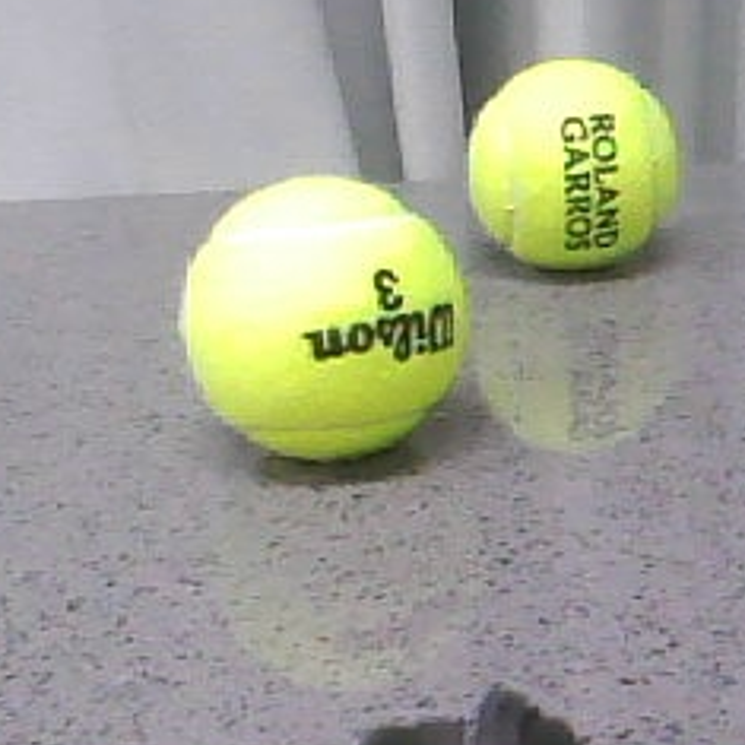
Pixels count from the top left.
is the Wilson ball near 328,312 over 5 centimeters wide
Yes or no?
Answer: Yes.
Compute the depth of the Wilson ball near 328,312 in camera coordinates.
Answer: 34.6 centimeters from the camera.
